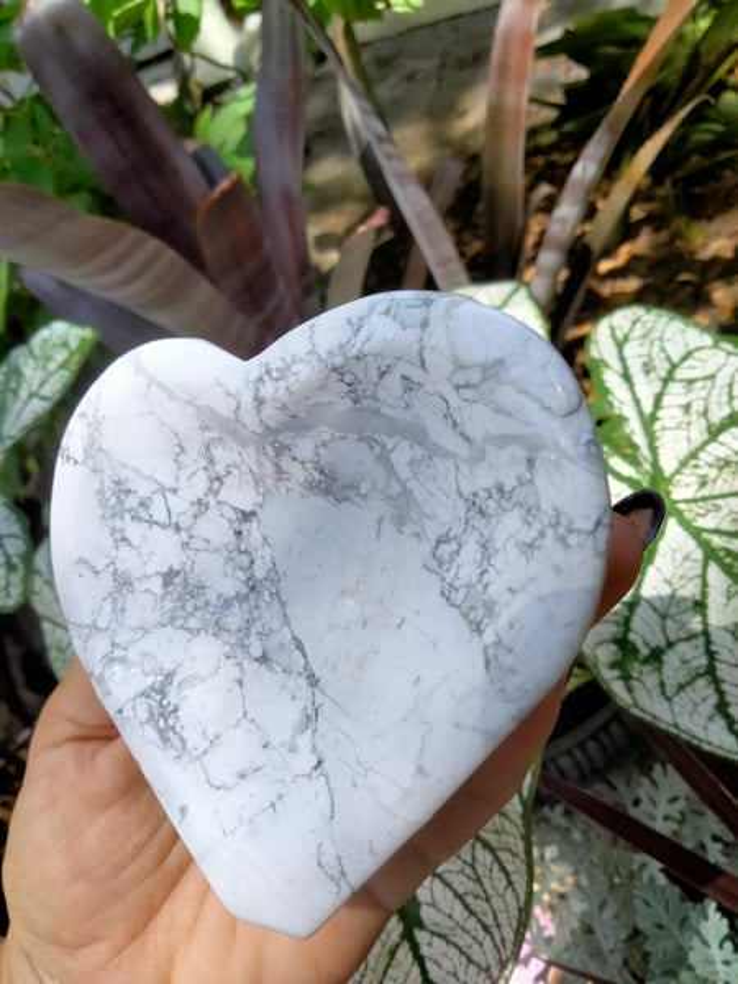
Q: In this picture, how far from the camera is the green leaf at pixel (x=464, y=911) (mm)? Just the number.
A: 392
